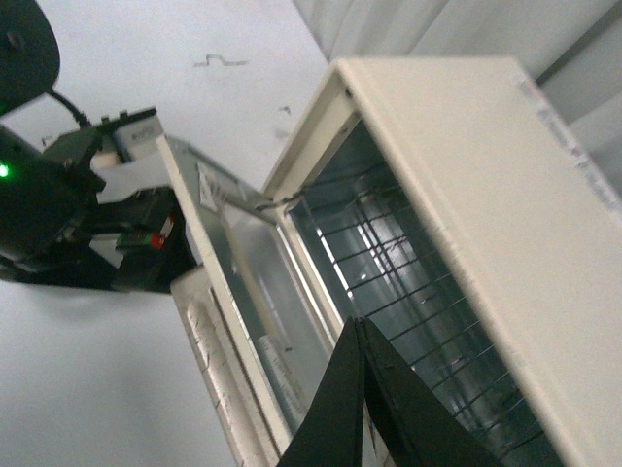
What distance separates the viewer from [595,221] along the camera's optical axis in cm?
27.1

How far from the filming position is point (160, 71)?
0.44 m

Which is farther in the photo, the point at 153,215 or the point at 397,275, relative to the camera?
the point at 397,275

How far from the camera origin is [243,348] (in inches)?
7.36

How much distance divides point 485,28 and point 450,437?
380mm

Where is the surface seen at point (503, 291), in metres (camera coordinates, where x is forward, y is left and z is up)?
(0.200, -0.100, -0.028)

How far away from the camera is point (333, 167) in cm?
30.3

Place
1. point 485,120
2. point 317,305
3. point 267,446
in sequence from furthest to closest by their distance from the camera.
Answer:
1. point 317,305
2. point 485,120
3. point 267,446

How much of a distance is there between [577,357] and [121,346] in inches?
12.04

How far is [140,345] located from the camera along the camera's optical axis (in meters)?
0.31

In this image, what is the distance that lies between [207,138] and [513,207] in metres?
0.32

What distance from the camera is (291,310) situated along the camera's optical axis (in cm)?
36.7

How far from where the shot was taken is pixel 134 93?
40.9cm

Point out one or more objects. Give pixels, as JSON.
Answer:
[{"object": "open door", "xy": [248, 282]}]

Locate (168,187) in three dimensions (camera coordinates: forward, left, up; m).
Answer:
(0.206, 0.076, 0.027)

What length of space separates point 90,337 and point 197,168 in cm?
17.0

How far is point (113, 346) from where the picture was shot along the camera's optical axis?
29.9 cm

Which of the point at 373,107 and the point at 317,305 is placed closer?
the point at 373,107
